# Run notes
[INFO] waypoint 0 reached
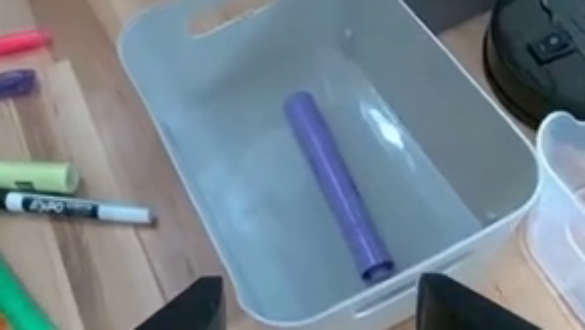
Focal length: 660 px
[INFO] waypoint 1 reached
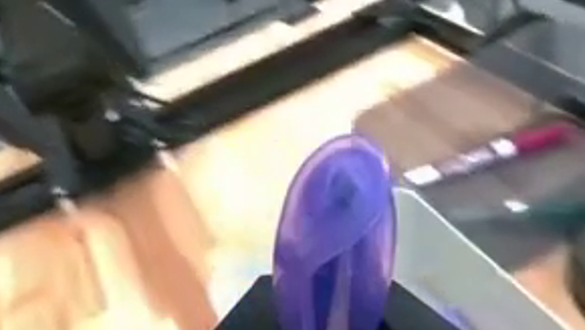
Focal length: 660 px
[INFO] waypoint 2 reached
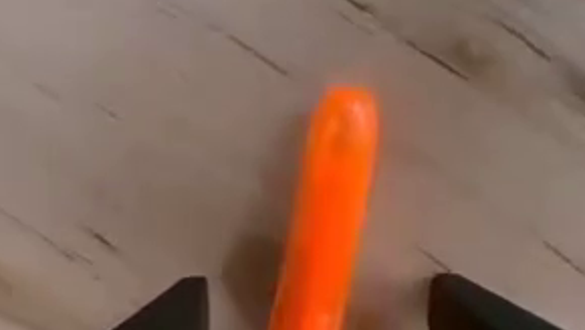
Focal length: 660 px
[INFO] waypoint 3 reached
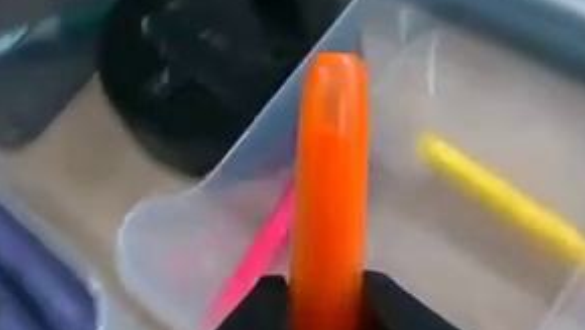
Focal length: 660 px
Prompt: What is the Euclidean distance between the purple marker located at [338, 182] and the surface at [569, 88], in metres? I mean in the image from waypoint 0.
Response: 0.133

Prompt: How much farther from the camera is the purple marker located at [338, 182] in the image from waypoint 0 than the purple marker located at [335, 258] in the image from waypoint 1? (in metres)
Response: 0.272

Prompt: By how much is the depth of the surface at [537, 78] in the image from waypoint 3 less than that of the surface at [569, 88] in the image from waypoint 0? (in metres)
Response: 0.055

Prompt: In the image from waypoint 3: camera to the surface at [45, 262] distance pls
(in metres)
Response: 0.283

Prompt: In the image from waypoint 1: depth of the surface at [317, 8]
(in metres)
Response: 0.851

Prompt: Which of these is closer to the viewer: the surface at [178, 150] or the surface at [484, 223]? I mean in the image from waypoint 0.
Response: surface at [484, 223]

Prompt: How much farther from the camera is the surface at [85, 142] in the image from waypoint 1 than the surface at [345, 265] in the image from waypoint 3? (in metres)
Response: 0.543

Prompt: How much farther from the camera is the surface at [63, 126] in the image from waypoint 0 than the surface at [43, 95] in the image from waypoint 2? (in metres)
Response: 0.312

